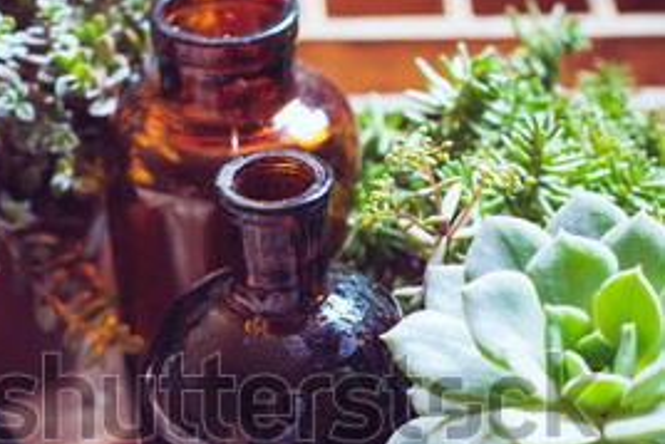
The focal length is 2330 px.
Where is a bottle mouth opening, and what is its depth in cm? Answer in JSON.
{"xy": [224, 11], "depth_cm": 71.8}
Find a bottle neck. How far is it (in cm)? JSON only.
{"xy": [276, 231], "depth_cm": 63.3}
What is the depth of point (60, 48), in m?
0.707
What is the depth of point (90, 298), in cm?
73.8
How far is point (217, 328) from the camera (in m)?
0.659
